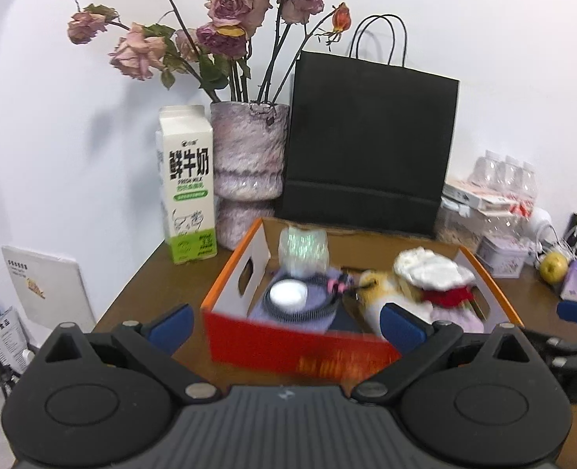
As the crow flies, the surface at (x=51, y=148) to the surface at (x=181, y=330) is 706 millimeters.
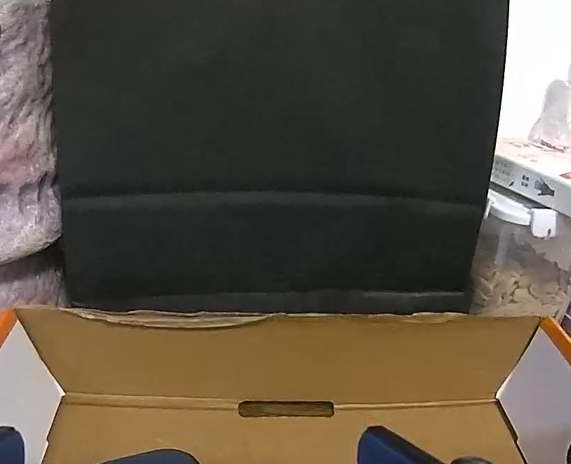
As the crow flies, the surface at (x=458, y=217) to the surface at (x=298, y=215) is 100 millimeters.
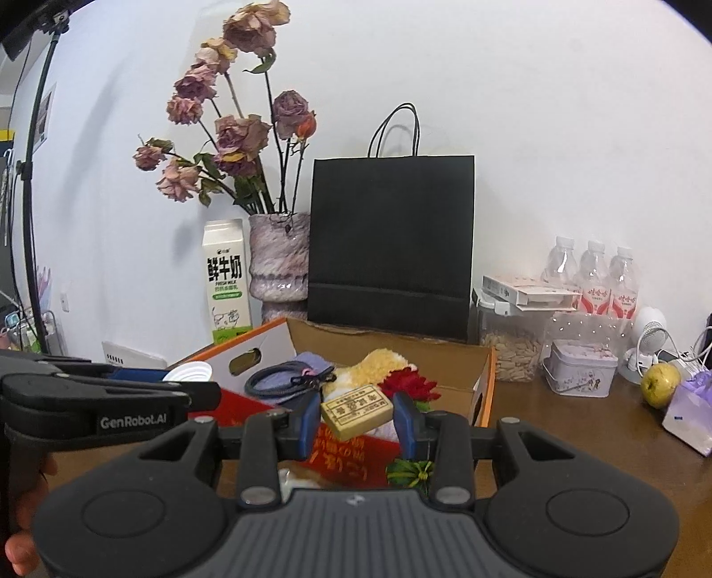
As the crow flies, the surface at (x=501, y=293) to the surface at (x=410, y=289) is 133 millimeters.
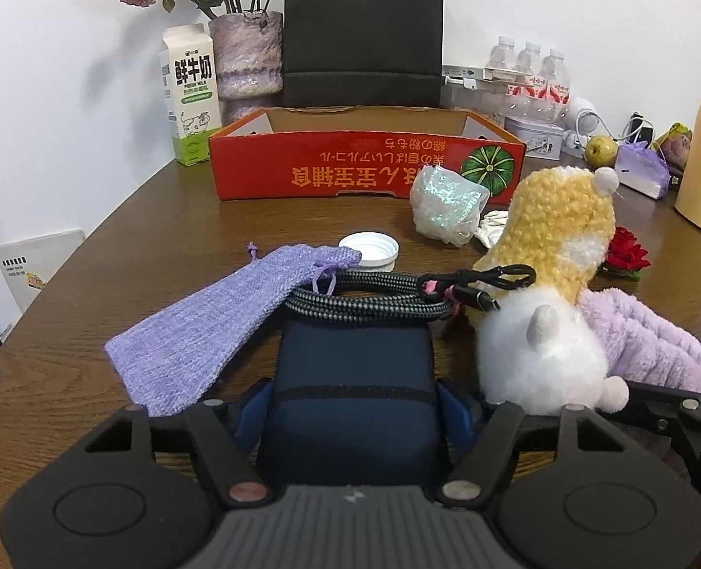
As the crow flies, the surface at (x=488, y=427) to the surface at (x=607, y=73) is 899 millimeters.
